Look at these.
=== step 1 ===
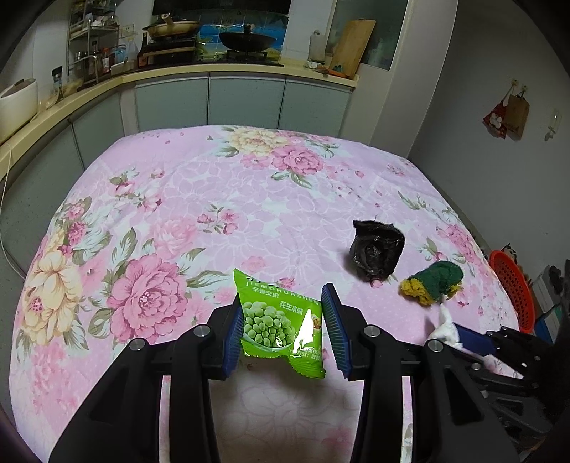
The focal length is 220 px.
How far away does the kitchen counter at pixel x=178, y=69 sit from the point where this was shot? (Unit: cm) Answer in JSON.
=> {"estimate_cm": 68.0}
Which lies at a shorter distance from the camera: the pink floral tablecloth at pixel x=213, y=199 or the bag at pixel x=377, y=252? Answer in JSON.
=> {"estimate": "bag"}
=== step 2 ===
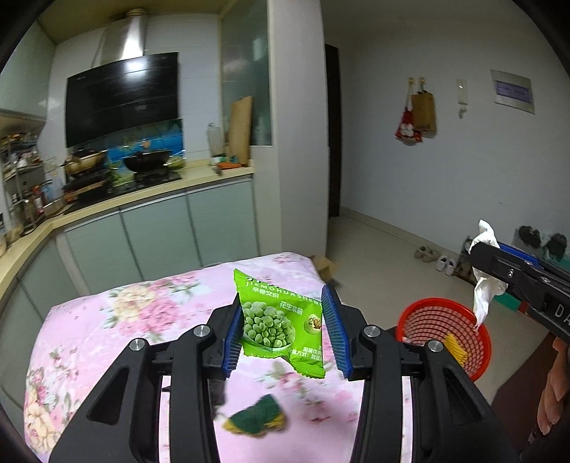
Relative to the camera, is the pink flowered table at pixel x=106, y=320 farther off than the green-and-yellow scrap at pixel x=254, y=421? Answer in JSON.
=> {"estimate": true}
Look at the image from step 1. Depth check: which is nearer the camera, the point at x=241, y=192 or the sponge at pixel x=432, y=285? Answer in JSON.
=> {"estimate": "sponge at pixel x=432, y=285"}
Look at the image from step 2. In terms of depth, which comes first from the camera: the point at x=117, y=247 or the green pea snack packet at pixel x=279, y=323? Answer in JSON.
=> {"estimate": "green pea snack packet at pixel x=279, y=323"}
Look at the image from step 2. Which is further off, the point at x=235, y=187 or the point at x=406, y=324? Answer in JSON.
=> {"estimate": "point at x=235, y=187"}
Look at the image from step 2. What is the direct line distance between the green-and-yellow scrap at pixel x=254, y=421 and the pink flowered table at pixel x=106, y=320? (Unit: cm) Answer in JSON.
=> {"estimate_cm": 33.0}
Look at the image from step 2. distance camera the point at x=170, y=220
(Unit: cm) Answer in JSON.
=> {"estimate_cm": 102.8}
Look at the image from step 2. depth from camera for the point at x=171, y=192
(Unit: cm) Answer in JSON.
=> {"estimate_cm": 99.3}
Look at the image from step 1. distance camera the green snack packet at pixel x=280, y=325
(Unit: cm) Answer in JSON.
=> {"estimate_cm": 10.2}
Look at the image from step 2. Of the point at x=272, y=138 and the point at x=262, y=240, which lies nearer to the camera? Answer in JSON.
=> {"estimate": "point at x=272, y=138"}
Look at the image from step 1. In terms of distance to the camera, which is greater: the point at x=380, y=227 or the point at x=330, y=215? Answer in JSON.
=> {"estimate": "point at x=330, y=215"}
